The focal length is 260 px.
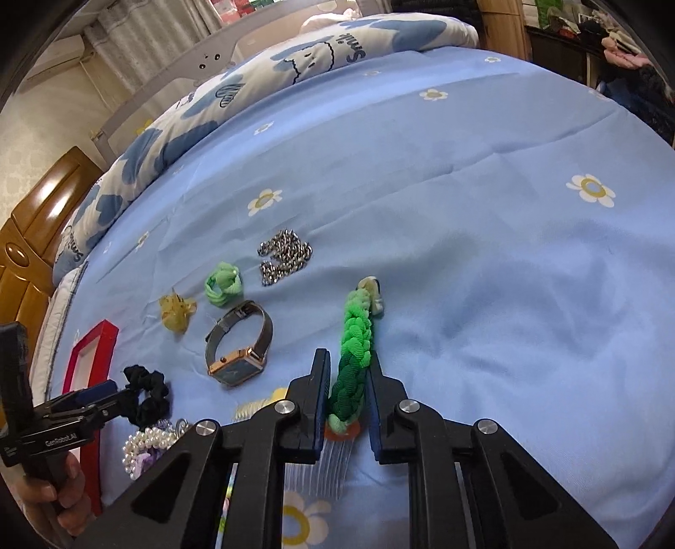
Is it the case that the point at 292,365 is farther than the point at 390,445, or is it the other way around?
the point at 292,365

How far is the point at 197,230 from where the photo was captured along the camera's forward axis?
30.1cm

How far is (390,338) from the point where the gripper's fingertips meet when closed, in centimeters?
2.9

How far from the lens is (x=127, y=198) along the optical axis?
64.6 cm

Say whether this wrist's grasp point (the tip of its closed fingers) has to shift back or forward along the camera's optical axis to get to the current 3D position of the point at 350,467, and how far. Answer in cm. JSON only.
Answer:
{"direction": "back", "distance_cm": 2.5}

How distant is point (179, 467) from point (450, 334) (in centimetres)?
13.2

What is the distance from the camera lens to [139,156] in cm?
59.6

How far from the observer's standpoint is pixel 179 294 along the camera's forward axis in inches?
9.60

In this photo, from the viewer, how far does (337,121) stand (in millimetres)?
341

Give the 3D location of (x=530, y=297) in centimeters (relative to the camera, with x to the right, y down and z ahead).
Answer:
(10.3, 0.4, 11.5)

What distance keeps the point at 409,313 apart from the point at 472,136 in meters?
0.22

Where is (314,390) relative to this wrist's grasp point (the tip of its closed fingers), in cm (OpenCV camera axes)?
(-1.2, 0.0, -4.0)

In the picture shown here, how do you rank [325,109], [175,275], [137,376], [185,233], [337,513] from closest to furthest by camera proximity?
[337,513] → [137,376] → [175,275] → [185,233] → [325,109]

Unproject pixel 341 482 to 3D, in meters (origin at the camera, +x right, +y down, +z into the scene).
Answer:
(-0.001, 0.092, 0.100)

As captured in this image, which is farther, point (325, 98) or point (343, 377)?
point (325, 98)

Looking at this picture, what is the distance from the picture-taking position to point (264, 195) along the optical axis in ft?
0.93

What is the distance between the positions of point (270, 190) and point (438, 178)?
18.9 centimetres

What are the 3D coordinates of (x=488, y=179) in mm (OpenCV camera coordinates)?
(121, -92, 177)

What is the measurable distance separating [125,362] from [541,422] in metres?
0.39

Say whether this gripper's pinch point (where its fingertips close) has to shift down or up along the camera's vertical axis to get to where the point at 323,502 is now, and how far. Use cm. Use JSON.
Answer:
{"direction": "down", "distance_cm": 6.8}

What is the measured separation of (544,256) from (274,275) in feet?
0.64

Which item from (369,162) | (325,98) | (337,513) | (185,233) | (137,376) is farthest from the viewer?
(325,98)

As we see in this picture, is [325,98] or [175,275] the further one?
[325,98]

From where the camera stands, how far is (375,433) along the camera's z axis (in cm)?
7.3

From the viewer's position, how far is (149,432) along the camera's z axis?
132 millimetres

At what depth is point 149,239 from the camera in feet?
1.24

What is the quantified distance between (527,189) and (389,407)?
19.3 centimetres
